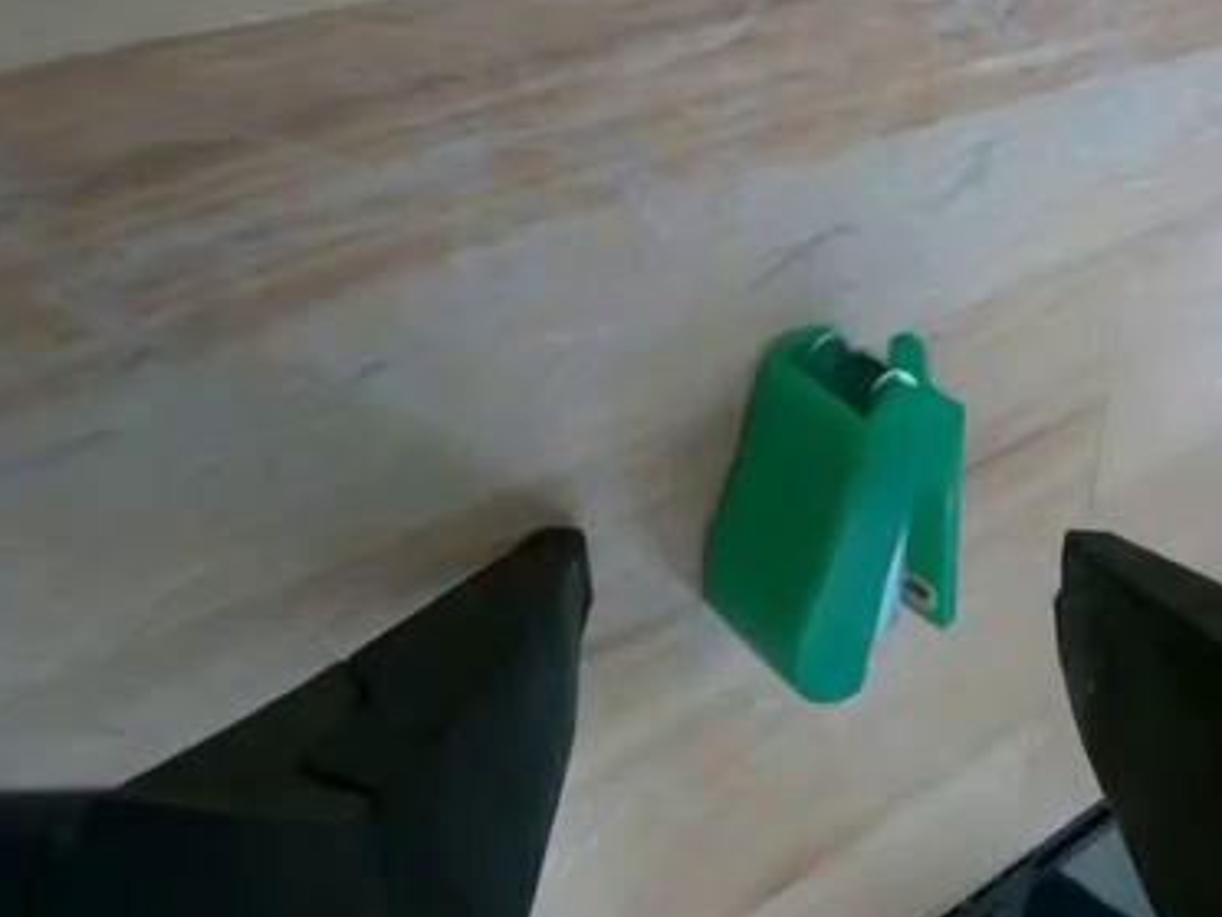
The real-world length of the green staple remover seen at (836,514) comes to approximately 1.5 inches.
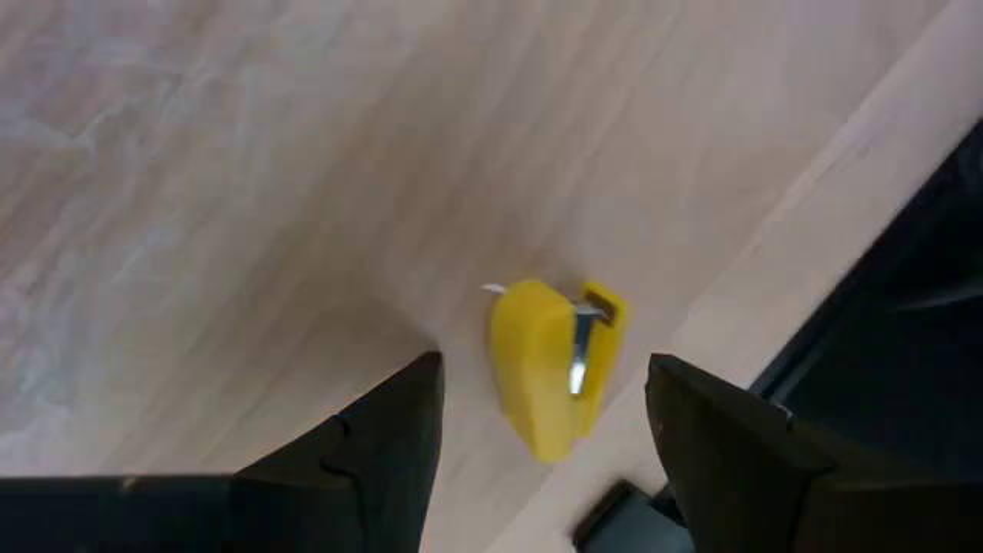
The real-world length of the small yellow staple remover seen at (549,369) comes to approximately 1.5 inches.
